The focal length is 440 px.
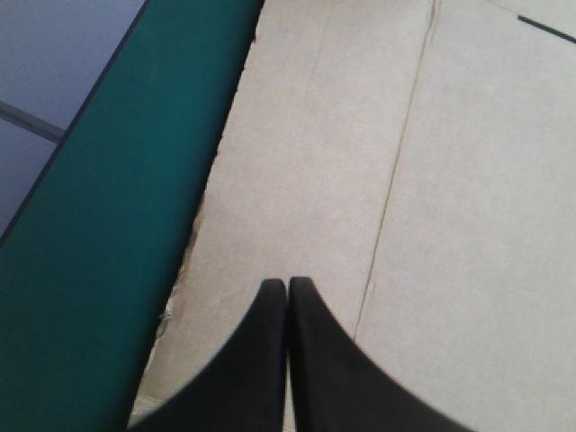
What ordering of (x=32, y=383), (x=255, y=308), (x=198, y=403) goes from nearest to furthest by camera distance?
(x=198, y=403) < (x=255, y=308) < (x=32, y=383)

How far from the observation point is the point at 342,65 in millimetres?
269

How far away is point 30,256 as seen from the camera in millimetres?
216

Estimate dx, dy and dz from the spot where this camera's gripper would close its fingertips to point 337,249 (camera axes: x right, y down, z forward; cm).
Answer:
(2.9, 0.0, 13.1)

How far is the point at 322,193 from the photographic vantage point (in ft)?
0.834

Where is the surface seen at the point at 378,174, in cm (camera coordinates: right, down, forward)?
(5.5, -1.2, 26.3)

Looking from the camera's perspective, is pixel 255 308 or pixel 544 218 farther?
pixel 544 218

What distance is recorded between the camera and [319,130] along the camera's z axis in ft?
0.852

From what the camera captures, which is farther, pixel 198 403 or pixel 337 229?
pixel 337 229

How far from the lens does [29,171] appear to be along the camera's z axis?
0.740 feet

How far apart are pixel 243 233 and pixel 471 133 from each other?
15.5cm

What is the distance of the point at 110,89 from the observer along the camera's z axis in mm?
236

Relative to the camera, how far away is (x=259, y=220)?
0.244 metres

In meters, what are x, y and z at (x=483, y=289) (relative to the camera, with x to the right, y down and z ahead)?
(0.118, 0.057, 0.266)

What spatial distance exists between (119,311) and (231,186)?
0.277 feet

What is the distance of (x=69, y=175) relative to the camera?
22.5 cm

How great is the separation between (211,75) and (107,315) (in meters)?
0.137

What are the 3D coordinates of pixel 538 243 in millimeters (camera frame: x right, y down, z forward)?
(157, 31, 278)

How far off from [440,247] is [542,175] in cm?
8.6

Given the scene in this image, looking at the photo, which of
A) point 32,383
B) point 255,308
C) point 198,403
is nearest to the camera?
point 198,403

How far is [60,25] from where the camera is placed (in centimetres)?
24.0

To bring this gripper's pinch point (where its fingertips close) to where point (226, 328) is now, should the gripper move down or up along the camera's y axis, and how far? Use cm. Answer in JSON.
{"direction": "down", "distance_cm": 3.9}

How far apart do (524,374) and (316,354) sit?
0.242 m

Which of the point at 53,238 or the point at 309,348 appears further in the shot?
the point at 53,238

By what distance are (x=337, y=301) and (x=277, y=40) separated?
0.154 metres

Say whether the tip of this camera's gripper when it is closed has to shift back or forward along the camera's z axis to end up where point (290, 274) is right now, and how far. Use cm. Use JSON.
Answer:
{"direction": "forward", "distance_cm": 12.4}

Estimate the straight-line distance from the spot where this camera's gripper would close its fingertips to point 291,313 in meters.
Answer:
0.024
